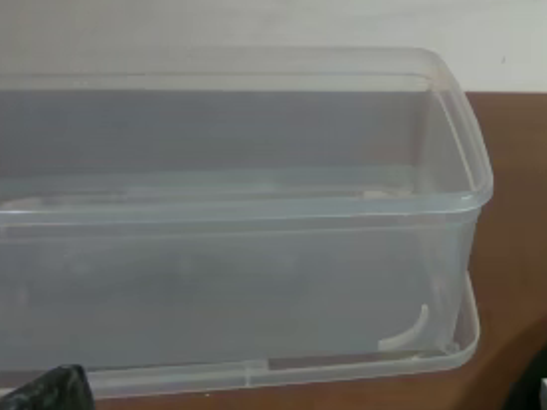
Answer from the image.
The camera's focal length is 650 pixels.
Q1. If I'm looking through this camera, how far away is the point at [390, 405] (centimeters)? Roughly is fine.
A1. Approx. 30 centimeters

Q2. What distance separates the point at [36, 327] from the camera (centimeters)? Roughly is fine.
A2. Approx. 33 centimeters

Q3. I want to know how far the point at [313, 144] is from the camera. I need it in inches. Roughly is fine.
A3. Approx. 18 inches

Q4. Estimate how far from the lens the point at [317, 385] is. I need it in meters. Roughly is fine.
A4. Approx. 0.32 meters

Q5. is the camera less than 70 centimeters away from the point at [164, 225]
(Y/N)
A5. Y

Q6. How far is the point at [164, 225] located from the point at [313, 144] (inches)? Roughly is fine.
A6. Approx. 8 inches

